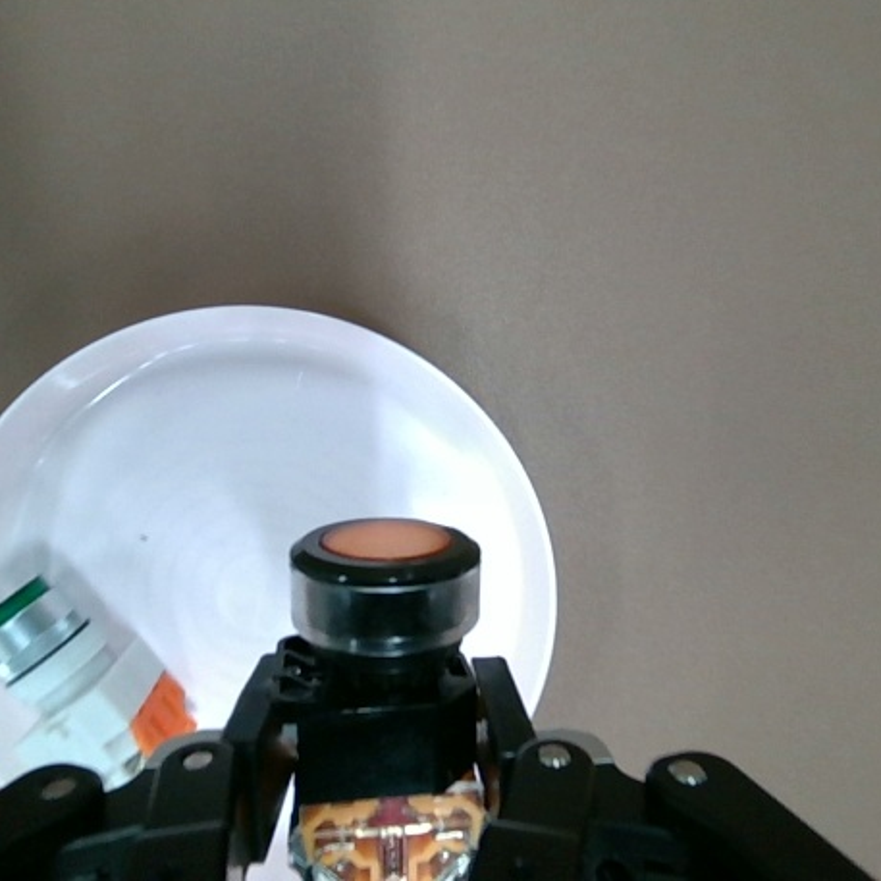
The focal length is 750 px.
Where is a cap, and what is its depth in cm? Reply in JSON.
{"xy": [384, 542], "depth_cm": 14.3}
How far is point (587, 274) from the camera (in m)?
0.238
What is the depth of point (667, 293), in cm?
24.1
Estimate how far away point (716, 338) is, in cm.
24.4
